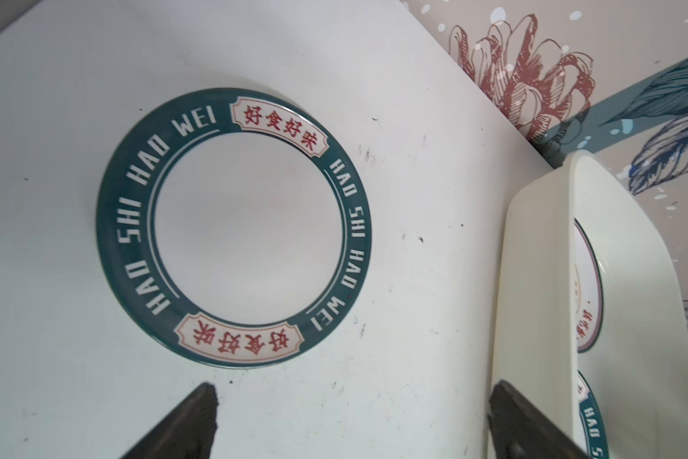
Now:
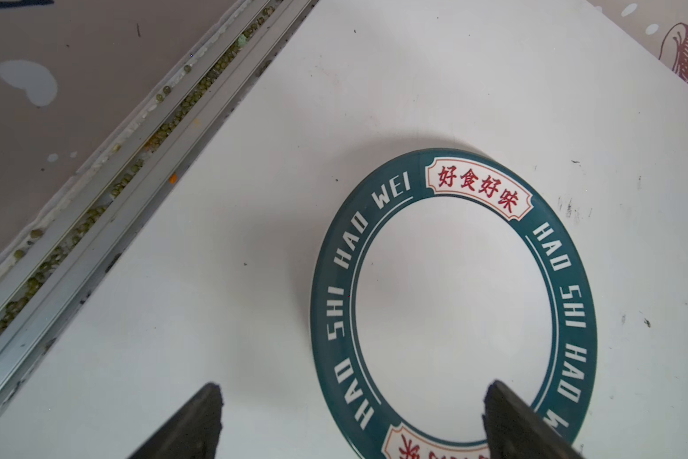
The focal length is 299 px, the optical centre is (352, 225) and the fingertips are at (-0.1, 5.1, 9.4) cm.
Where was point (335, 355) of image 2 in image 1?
[127, 256]
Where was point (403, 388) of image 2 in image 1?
[203, 285]
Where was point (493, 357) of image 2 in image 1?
[291, 261]
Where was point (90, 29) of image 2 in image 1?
out of view
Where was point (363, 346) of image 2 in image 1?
[161, 251]
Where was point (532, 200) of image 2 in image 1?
[328, 141]
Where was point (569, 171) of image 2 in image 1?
[369, 126]
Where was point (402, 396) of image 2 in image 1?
[202, 292]
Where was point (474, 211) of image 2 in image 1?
[279, 147]
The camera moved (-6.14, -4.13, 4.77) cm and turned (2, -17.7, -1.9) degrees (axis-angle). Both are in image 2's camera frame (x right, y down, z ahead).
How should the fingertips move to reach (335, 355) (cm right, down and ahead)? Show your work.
Match in image 1: (127, 256)
Lens distortion: small
Corrected for the turn = (127, 256) rotated by (-2, 17.7, 1.9) degrees = (246, 256)
Disparity in y = 256 - 355 = -99 px
Pixels from centre = 256 - 225 = 31 px
Depth = (focal length * move down - pixels from centre * move ahead) / disparity = (299 * (-4.13) - 31 * 4.77) / (-99) = (-1234.87 - 147.87) / (-99) = -1382.74 / (-99) = 14.0 cm
Right of the camera ~ -0.8 cm
Down from the camera ~ 5.6 cm
Offset = (right, down, depth) - fingertips = (-0.8, 5.6, 14.0) - (-0.1, 5.1, 9.4) = (-0.7, 0.5, 4.6) cm
Between the fingers? no
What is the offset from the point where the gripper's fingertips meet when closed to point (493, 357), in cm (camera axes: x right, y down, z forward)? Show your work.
Match in image 1: (291, 261)
Lens distortion: small
Corrected for the turn = (291, 261) rotated by (-2, 17.7, 1.9) degrees = (383, 271)
Disparity in x = 383 - 493 = -110 px
Pixels from centre = 383 - 352 = 31 px
Depth = (focal length * move right - pixels from centre * move ahead) / disparity = (299 * (-6.14) - 31 * 4.77) / (-110) = (-1835.86 - 147.87) / (-110) = -1983.73 / (-110) = 18.0 cm
Right of the camera ~ 8.6 cm
Down from the camera ~ 7.5 cm
Offset = (right, down, depth) - fingertips = (8.6, 7.5, 18.0) - (-0.1, 5.1, 9.4) = (8.7, 2.4, 8.6) cm
Between the fingers? no
